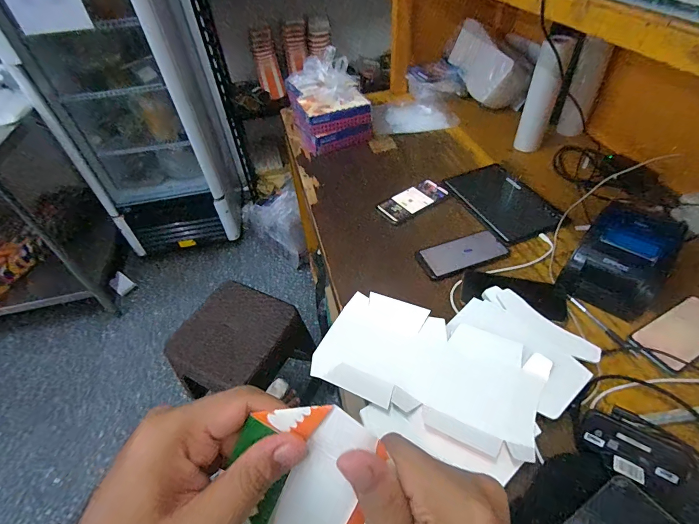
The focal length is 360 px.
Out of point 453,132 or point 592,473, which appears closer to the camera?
point 592,473

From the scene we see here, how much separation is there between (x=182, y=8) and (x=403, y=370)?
182.5 centimetres

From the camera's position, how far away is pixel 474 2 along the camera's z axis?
104.7 cm

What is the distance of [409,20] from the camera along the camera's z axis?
106.7cm

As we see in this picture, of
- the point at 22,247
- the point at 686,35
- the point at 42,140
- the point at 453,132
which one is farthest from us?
the point at 22,247

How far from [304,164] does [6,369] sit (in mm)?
1466

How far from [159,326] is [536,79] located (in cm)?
166.2

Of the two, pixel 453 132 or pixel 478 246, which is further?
pixel 453 132

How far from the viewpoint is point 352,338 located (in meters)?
0.58

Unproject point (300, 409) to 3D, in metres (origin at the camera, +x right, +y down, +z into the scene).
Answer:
(-0.027, 0.081, 0.199)

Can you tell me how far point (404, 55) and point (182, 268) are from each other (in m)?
1.36

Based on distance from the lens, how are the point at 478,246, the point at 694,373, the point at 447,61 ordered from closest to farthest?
the point at 694,373, the point at 478,246, the point at 447,61

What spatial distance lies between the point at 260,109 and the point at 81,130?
0.72m

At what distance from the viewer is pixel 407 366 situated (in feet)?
1.82

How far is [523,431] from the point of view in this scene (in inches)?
18.24

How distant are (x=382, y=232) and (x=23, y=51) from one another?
1.36 m

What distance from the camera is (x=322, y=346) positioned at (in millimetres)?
575

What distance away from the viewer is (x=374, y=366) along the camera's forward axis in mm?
561

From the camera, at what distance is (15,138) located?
1261 millimetres

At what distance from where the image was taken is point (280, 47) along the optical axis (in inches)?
62.06

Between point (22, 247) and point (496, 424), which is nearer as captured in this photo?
point (496, 424)

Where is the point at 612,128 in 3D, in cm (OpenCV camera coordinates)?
(64.4, -32.9, 88.7)

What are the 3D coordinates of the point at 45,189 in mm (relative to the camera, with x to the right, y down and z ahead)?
(-1265, -301, 1503)
